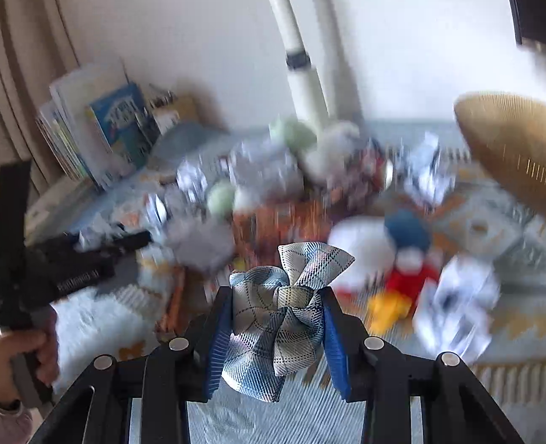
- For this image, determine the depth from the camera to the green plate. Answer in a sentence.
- I don't see the green plate anywhere in the frame.
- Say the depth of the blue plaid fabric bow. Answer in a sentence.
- I'd estimate 10.3 cm.
